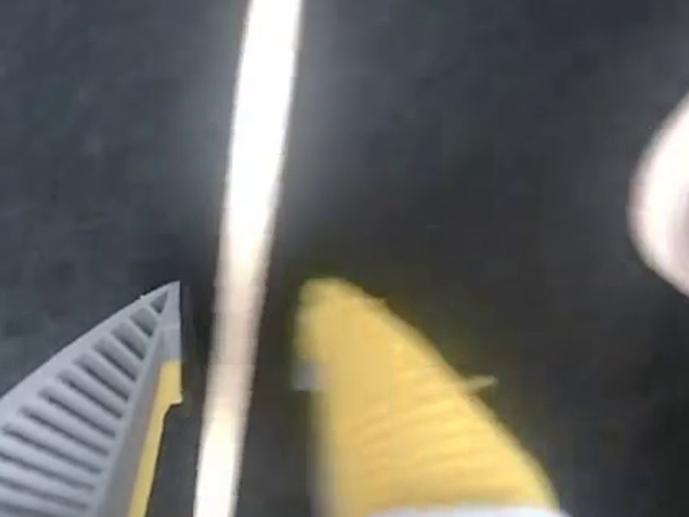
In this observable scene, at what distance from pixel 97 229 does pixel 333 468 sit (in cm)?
6.1

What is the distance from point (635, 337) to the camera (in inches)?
6.00

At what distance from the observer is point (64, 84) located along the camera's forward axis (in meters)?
0.117

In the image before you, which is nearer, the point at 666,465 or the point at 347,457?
the point at 347,457

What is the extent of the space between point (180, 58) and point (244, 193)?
0.026m

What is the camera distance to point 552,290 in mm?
145

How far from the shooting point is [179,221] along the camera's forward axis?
5.10 inches

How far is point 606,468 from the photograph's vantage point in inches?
6.53

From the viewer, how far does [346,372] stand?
11.0 centimetres

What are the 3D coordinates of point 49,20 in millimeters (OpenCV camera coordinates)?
(-47, -38, 112)

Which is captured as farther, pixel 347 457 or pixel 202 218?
pixel 202 218

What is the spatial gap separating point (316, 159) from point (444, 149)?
0.073 feet

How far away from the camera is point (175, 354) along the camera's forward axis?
0.115 metres

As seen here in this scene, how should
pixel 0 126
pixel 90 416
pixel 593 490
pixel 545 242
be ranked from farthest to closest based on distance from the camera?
pixel 593 490, pixel 545 242, pixel 0 126, pixel 90 416

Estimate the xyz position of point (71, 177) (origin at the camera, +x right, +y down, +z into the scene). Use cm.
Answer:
(-4.7, -1.4, 12.3)

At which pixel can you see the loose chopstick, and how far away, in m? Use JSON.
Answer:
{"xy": [252, 141], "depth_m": 0.125}

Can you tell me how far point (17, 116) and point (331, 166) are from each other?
0.054 metres

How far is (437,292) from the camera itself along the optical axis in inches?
5.60
